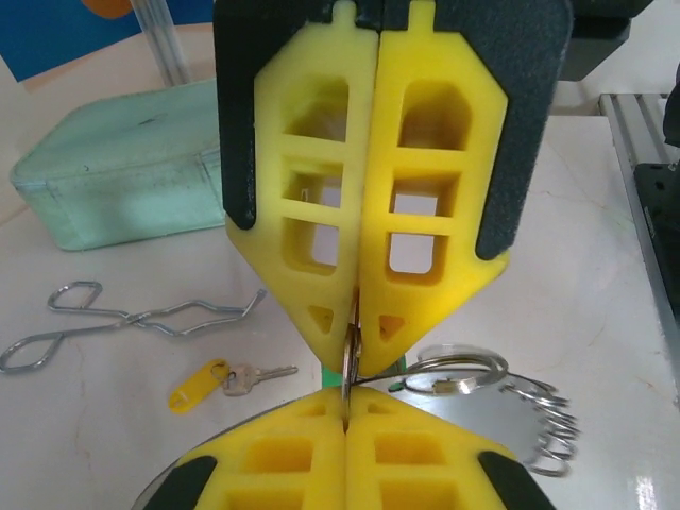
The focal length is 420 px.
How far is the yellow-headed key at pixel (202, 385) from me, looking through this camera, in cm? Approximately 30.0 cm
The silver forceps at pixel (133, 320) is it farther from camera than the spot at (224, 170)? Yes
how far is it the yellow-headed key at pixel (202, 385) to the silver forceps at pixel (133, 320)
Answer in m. Approximately 0.107 m
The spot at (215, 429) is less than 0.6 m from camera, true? Yes
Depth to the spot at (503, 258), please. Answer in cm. Approximately 6.9 cm
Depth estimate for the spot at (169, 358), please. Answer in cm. Approximately 32.6 cm
